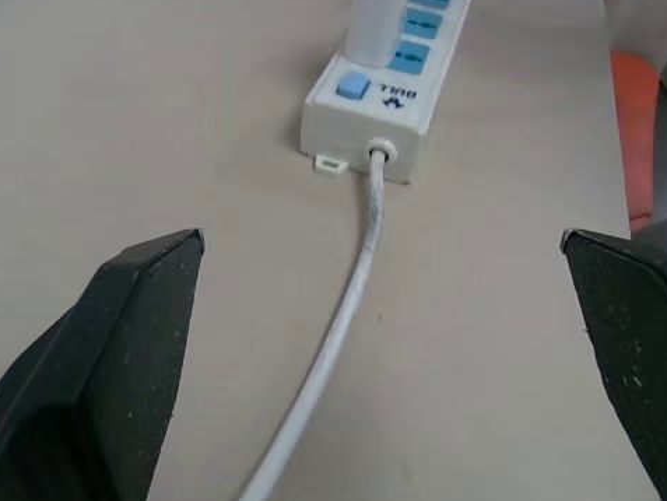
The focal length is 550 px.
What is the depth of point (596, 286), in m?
0.091
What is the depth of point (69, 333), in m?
0.064
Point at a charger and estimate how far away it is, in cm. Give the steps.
Pixel: (379, 4)
Endpoints: (354, 1), (403, 13)
Size in the image = sqrt((403 - 354)^2 + (13 - 1)^2) = 50 px
True size: about 2.2 cm
Depth = focal length * true size / size in the image = 550 * 2.2 / 50 = 24.2 cm
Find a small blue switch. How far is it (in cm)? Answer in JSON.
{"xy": [354, 87], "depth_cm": 24.1}
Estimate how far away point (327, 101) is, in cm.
23.8
